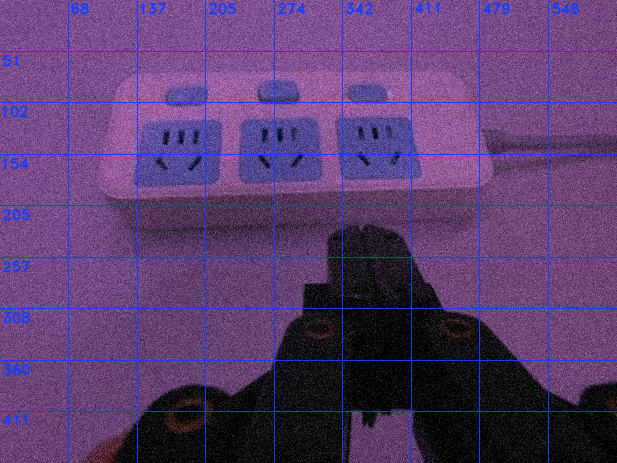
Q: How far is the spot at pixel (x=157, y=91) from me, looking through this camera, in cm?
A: I'd say 19.4 centimeters.
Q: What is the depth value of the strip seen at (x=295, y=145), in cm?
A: It's 18.1 centimeters away.
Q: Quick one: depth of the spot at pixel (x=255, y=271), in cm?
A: The spot at pixel (x=255, y=271) sits about 18.4 centimeters away.
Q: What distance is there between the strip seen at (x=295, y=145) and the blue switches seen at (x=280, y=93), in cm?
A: That's roughly 3.0 centimeters.
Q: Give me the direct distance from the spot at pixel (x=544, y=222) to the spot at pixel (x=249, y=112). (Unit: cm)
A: Approximately 15.2 centimeters.
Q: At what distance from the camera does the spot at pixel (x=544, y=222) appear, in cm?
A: The depth is 20.0 centimeters.
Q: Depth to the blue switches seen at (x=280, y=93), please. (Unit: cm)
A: Depth: 19.2 centimeters.
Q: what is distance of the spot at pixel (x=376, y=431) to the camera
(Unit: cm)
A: It's roughly 15.4 centimeters from the lens.
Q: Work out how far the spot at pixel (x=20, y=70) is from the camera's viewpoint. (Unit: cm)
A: Estimated at 23.8 centimeters.
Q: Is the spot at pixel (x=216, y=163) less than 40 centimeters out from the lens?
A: Yes.
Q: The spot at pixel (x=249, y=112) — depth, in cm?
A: Maybe 19.0 centimeters.
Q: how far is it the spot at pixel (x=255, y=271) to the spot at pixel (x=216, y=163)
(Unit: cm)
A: Roughly 4.9 centimeters in a straight line.
